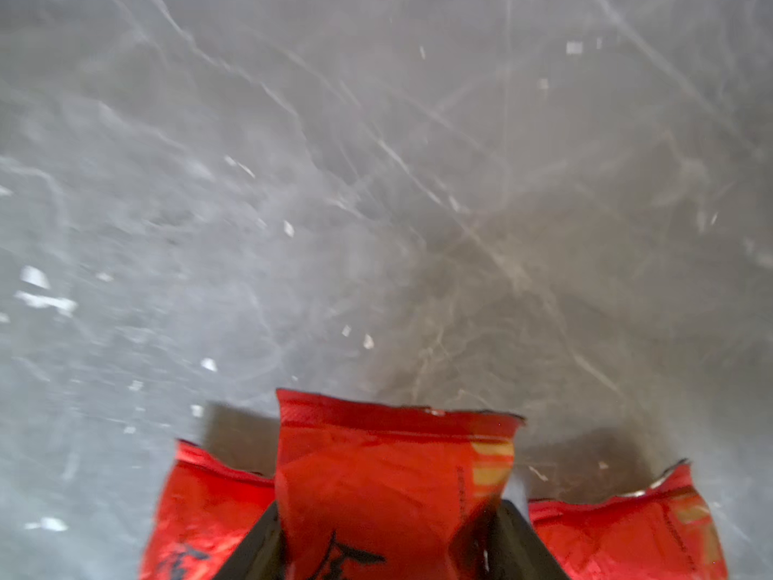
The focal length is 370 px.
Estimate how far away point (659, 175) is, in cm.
14.1
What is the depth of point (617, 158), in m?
0.14
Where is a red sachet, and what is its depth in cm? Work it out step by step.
Location: (405, 567)
Endpoints: (279, 510), (486, 533)
Apparent size = √((486 - 279)² + (533 - 510)²) = 208 px
Physical size ≈ 4.8 cm
Depth = focal length × physical size / apparent size = 370 × 4.8 / 208 = 8.5 cm
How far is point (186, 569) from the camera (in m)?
0.12
